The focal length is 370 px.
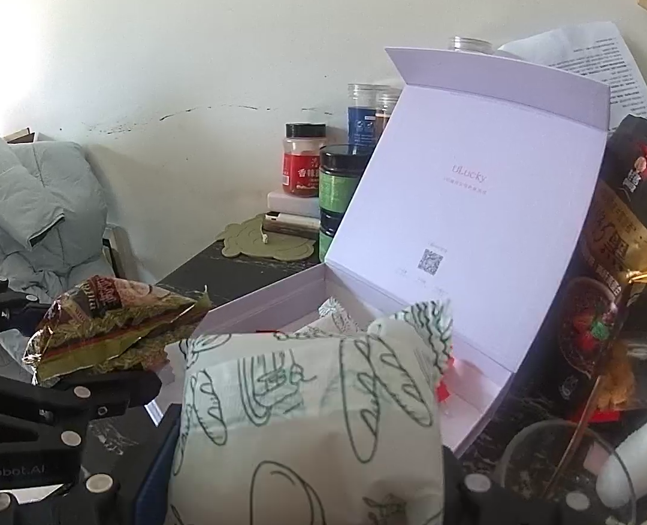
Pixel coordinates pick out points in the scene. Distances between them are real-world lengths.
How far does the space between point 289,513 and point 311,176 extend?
1.610 feet

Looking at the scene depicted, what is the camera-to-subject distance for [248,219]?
2.235 feet

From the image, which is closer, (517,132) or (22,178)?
(517,132)

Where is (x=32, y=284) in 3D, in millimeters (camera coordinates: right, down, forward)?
(-622, 25, 611)

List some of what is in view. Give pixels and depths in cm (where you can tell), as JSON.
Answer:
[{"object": "puffy white pastry packet", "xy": [308, 450], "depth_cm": 7.3}, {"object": "glass cup", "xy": [566, 474]}]

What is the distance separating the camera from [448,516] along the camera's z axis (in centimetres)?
6.4

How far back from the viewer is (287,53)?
513mm

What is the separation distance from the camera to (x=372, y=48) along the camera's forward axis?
1.517ft

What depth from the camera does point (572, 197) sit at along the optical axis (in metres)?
0.249

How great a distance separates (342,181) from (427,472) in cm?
37.9

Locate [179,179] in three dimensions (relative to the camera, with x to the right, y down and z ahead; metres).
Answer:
(-0.290, -0.178, 0.705)

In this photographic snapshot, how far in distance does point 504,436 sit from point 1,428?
335mm

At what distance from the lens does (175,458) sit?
3.12 inches

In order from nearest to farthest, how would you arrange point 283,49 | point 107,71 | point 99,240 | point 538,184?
point 538,184, point 283,49, point 107,71, point 99,240

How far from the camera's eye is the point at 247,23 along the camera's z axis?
507 millimetres

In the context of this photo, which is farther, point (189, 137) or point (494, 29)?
point (189, 137)

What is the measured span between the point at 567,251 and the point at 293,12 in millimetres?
496

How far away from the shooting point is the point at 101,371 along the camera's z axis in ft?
0.432
